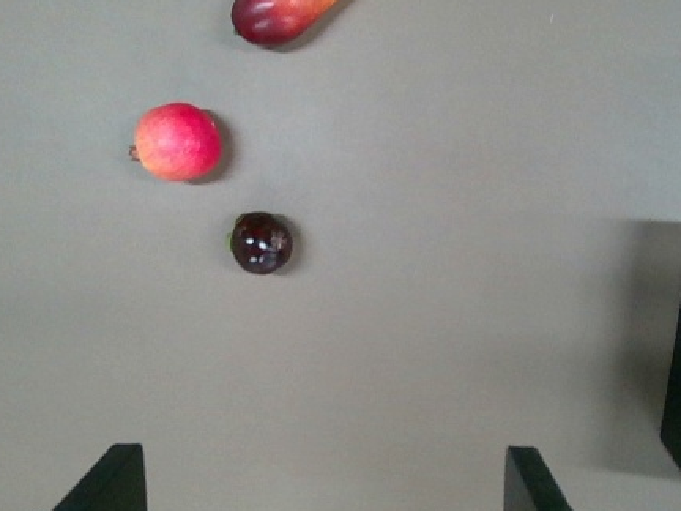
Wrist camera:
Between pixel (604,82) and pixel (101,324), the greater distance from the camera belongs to pixel (101,324).
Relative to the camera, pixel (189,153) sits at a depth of 57.4 centimetres.
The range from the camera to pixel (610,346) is 59.2 centimetres.
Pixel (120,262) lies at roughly 65.8 centimetres from the camera.
